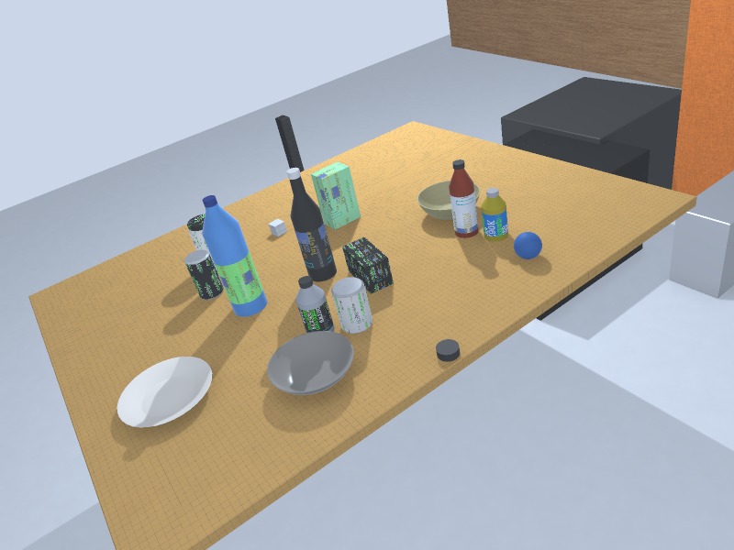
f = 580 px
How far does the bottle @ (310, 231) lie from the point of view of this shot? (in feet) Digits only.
4.7
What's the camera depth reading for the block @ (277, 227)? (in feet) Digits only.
5.8
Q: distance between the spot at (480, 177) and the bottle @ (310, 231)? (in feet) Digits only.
2.2
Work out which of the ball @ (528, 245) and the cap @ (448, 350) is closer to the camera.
cap
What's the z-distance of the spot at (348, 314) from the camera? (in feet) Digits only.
4.2
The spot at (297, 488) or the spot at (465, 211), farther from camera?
spot at (297, 488)
